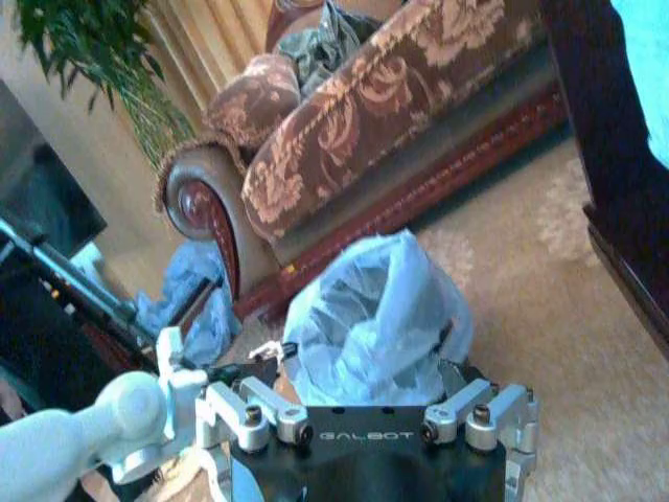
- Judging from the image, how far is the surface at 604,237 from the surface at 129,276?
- Best guess: 268.4 centimeters.
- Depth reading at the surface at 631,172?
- Depth: 58.1 centimeters.
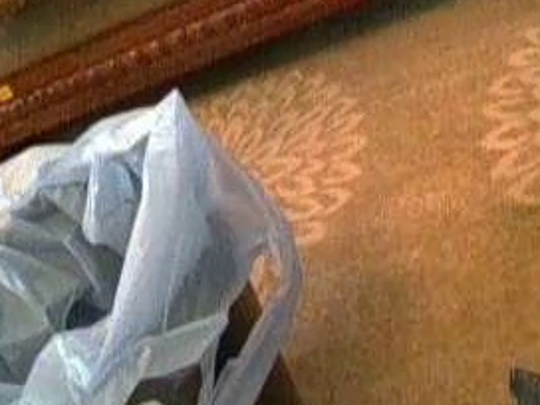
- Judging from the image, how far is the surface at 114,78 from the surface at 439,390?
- Best guess: 68.7 centimeters.
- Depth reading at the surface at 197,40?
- Depth: 101.5 centimeters.
